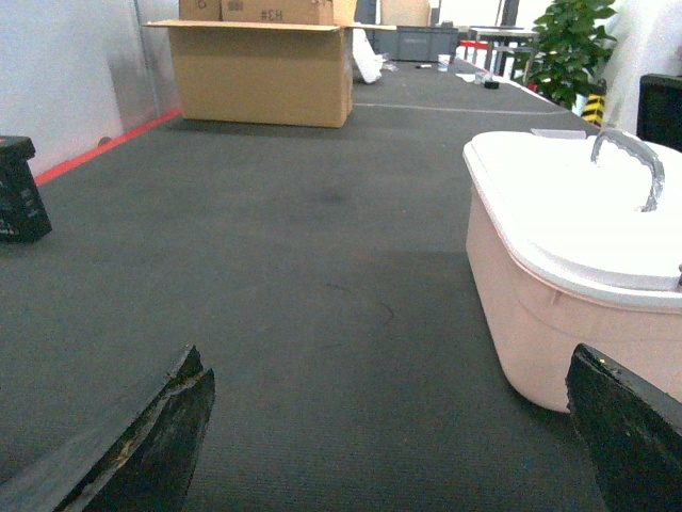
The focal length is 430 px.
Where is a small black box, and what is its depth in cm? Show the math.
Pixel: (25, 223)
Endpoints: (26, 138), (26, 241)
Span in the image = 241 - 138 = 103 px
Real span ~ 13.8 cm
Depth = focal length * real span / span in the image = 430 * 13.8 / 103 = 57.6 cm
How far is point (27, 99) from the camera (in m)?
0.786
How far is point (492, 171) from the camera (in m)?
0.399
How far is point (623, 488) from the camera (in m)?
0.081
